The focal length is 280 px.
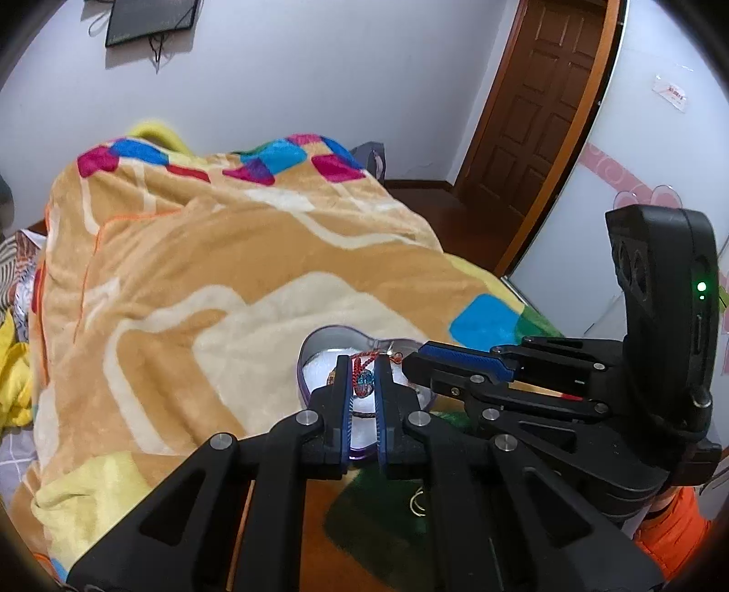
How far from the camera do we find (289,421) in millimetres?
76

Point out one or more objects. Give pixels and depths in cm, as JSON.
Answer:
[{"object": "purple heart-shaped tin", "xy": [315, 346], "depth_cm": 19.8}]

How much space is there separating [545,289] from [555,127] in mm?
1080

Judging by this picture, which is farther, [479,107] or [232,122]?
[479,107]

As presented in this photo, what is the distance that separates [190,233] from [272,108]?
121.9 cm

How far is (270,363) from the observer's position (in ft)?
0.660

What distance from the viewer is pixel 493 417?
8.8cm

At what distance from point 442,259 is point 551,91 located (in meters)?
1.798

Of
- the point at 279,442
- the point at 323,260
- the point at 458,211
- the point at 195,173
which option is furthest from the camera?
the point at 458,211

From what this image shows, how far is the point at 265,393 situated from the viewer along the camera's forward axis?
7.19 inches

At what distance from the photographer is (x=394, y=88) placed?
1.301m

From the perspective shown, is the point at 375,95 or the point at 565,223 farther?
the point at 375,95

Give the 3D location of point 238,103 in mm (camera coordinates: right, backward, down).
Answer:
(-585, -976, -880)

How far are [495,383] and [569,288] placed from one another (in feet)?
3.814

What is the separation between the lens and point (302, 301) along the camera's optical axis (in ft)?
0.812

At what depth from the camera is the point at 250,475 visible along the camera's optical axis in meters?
0.062

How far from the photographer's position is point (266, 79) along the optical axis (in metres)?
0.957

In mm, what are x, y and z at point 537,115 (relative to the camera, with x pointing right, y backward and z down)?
(1109, -1272, -1143)
